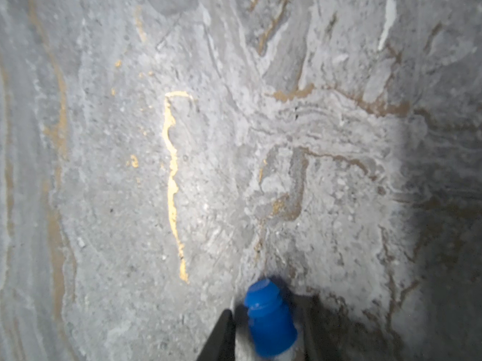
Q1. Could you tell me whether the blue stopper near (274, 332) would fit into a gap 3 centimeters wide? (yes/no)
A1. yes

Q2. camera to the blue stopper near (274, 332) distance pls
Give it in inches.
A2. 3.4

